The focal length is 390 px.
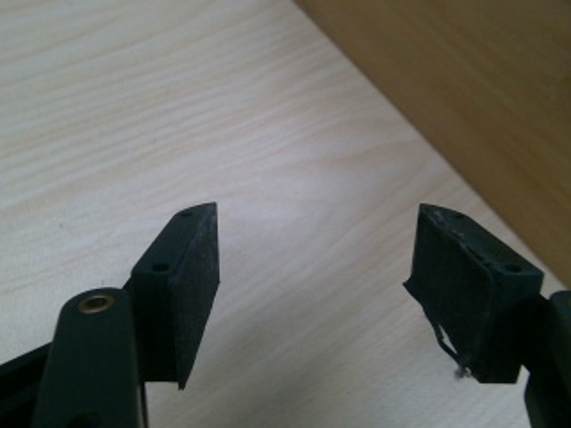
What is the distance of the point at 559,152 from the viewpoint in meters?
0.118

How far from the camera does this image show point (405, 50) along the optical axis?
15.4 centimetres

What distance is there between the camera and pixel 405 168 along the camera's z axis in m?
0.158

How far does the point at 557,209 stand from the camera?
0.414 feet

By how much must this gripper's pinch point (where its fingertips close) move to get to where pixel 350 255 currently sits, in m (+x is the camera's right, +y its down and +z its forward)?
(0.013, 0.007, 0.023)

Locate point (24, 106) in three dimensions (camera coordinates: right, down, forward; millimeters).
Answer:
(-108, -45, 159)

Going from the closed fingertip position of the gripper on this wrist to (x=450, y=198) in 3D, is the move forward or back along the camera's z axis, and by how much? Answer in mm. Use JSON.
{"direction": "forward", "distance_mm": 39}

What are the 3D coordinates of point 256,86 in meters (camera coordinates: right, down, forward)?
(-0.013, -0.057, 0.174)

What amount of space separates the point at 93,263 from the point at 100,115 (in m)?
0.066

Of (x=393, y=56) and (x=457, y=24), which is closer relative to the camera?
(x=457, y=24)

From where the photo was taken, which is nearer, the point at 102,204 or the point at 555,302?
the point at 555,302

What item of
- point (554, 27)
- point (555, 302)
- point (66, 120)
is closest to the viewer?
point (555, 302)

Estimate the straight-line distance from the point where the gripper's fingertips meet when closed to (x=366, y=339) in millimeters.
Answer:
38

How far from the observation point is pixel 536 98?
4.61 inches

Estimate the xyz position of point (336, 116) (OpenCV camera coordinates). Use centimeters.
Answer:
(2.2, -4.2, 16.9)

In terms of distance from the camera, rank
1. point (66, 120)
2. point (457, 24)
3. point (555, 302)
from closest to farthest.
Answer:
point (555, 302) → point (457, 24) → point (66, 120)

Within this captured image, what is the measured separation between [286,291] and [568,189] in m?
0.095

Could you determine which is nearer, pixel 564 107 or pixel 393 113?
pixel 564 107

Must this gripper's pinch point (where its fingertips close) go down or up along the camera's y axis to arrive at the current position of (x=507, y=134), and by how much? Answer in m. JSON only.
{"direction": "up", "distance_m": 0.034}

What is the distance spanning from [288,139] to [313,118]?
1.7 cm

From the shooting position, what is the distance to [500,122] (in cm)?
13.1

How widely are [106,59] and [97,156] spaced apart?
55 mm

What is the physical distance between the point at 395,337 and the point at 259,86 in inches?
4.69

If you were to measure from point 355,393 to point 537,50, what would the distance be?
0.372 feet

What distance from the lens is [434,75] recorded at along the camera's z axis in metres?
0.147

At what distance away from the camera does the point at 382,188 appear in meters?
0.152

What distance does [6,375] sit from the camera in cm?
6.0
